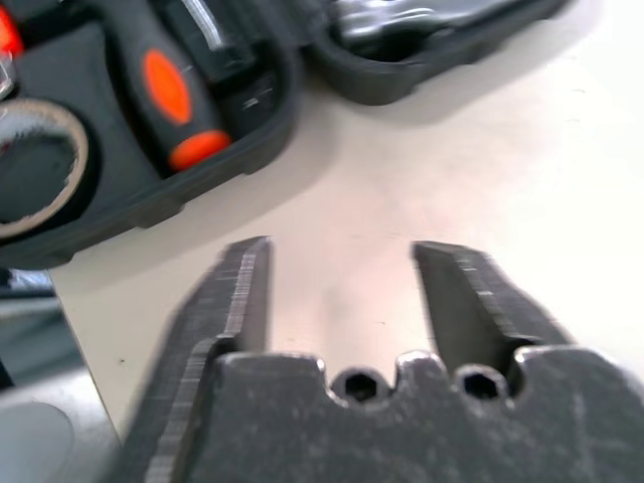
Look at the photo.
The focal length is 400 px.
Pixel x=437, y=59 — depth? Measure in cm.
Answer: Approximately 15.7cm.
Which has the lower depth value, pixel x=423, y=122 or pixel x=268, y=142?
Answer: Pixel x=268, y=142.
Tell me the distance between pixel x=268, y=142 and pixel x=236, y=50. Measure in cm.
Answer: Approximately 4.3cm.
